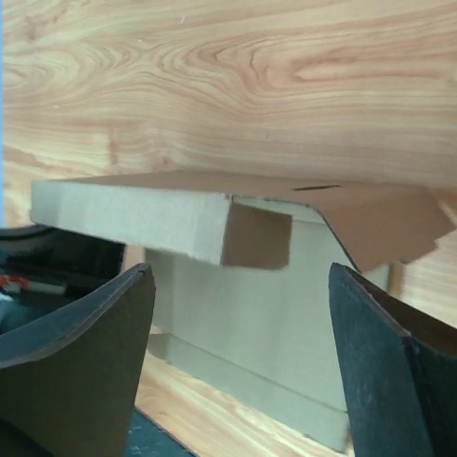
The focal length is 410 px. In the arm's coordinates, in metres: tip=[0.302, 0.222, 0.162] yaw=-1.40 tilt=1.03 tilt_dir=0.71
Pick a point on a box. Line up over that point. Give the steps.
Box: at (243, 235)
Spot straight below the gripper: (385, 244)
Gap right in the picture: about -0.012 m
Gap up in the picture: about 0.012 m
Picture right, in the arm's axes = (cos(yaw), sin(yaw)) = (cos(-1.40), sin(-1.40)) = (0.170, -0.985)
Picture up, in the arm's axes = (-sin(yaw), cos(yaw)) = (0.985, 0.170)
Move = gap right * picture right + gap up * picture up = -0.012 * (0.170, -0.985) + 0.012 * (0.985, 0.170) = (0.010, 0.014) m
Goal = tip + move = (0.302, 0.222) + (0.010, 0.014) = (0.312, 0.236) m
Length of the move = sqrt(0.010^2 + 0.014^2) = 0.017 m
Lined up before moving (within 0.02 m)? 0.017 < 0.02, so yes
